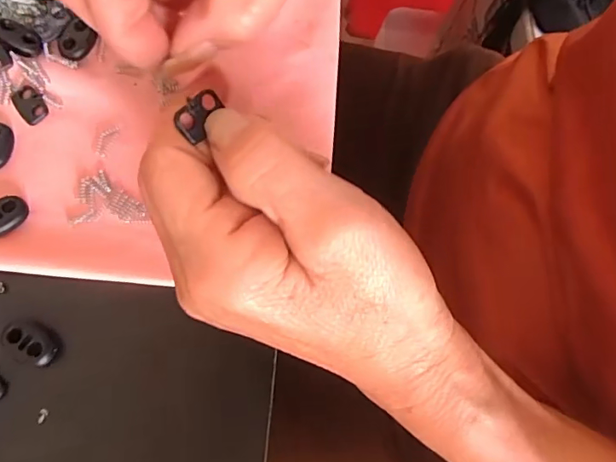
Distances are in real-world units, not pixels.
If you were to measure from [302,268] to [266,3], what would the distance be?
8.7cm

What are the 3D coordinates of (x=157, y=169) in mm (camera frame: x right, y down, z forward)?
(-45, -18, 140)

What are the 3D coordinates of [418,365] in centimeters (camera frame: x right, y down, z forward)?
(3.5, 4.3, 15.7)

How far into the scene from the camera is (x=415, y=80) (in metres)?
0.45

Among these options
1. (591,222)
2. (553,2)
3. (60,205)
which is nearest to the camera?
(60,205)

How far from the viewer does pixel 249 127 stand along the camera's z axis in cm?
14.3

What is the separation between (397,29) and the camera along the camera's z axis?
43.22 inches

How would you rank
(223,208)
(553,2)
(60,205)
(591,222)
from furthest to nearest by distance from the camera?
1. (553,2)
2. (591,222)
3. (60,205)
4. (223,208)

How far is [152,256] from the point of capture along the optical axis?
19.9 centimetres

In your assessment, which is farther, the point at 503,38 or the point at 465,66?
the point at 503,38

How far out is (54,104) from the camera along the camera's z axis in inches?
8.47

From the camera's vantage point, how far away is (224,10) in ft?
0.51

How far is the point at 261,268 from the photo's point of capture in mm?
133

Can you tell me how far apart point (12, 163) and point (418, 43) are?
3.502ft

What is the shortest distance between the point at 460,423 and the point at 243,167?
0.11 m

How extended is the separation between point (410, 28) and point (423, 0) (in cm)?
6.3

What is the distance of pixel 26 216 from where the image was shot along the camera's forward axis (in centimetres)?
19.9

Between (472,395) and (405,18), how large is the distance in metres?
1.07

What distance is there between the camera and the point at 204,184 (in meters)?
0.14

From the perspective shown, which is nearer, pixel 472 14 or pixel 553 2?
pixel 553 2

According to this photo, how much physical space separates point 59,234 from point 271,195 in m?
0.12

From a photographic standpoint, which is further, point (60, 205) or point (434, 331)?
point (60, 205)

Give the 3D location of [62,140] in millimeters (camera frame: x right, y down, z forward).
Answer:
(-112, -41, 213)
